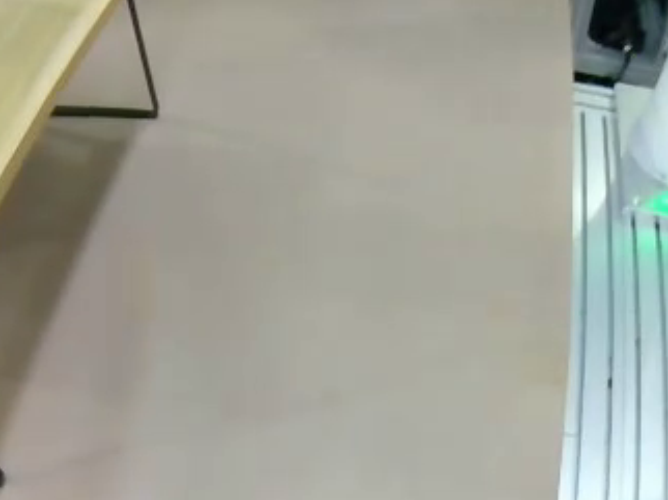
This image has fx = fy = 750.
### Give me the depth of the surface at column 380, row 69. Answer in mm. A rough figure will do.
794

### Please verify whether the lens is less than 390 mm from the surface at column 380, row 216. Answer yes or no.
no

### Work out whether the surface at column 256, row 320 or the surface at column 654, row 351 is the more distant one.
surface at column 654, row 351

### Please compare the surface at column 326, row 9 and the surface at column 345, row 129 and say which is nearer to the camera.
surface at column 345, row 129

### Let me check the distance from the surface at column 256, row 320 to the surface at column 326, row 9. Answer in mm. A rough figure will do.
445

### What's the distance from my viewpoint to the surface at column 125, row 272? Answer in mm. A rough figure will do.
621

### What's the spatial distance between the surface at column 345, row 129 and the surface at column 125, row 272? Answer in mm. A rough figure will do.
256

